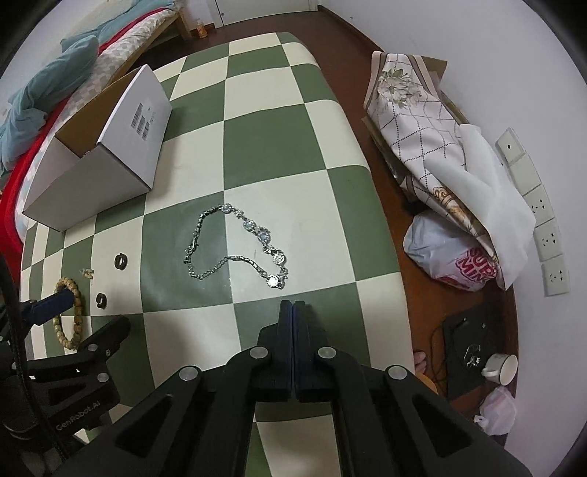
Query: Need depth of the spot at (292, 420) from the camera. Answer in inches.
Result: Approximately 4.4 inches
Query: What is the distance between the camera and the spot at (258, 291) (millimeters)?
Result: Approximately 135 millimeters
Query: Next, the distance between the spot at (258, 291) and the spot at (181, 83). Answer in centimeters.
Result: Approximately 28.6 centimeters
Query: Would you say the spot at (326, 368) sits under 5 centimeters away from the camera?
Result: No
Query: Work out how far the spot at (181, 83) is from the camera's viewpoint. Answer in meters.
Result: Approximately 0.212 meters
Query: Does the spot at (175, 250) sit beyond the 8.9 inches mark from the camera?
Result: No
